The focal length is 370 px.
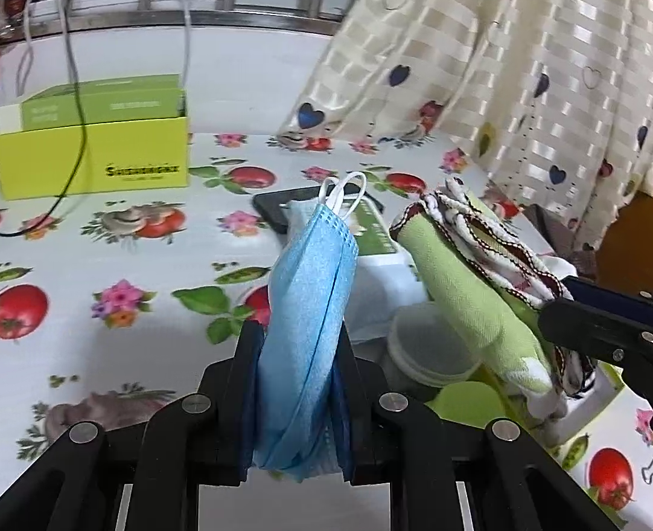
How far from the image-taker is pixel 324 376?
95 mm

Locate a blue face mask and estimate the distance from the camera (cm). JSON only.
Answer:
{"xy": [314, 290], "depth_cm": 10.7}

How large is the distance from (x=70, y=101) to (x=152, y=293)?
25.4 cm

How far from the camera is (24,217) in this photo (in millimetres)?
336

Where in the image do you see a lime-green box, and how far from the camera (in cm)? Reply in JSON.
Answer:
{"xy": [93, 158], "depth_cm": 37.4}

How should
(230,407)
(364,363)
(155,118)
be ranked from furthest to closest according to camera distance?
(155,118) → (364,363) → (230,407)

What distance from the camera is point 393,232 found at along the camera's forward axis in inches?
6.45

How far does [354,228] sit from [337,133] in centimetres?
38.2

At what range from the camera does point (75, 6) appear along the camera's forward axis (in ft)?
1.28

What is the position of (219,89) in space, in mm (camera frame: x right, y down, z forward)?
(-172, -291, 546)

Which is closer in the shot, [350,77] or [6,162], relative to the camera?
[6,162]

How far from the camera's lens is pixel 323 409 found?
9.4 cm

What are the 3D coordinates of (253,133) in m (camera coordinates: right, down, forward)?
(-0.126, -0.231, 0.616)

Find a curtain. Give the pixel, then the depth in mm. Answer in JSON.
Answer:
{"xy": [532, 44], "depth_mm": 527}

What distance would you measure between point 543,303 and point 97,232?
39.9 centimetres

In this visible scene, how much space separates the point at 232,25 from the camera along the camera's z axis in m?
0.49

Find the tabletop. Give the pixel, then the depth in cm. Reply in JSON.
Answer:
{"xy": [80, 255], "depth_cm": 31.4}

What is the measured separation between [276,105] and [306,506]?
1.917ft

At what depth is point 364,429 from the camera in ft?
0.25

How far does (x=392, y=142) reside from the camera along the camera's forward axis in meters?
0.68

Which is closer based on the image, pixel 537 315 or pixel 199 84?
pixel 537 315
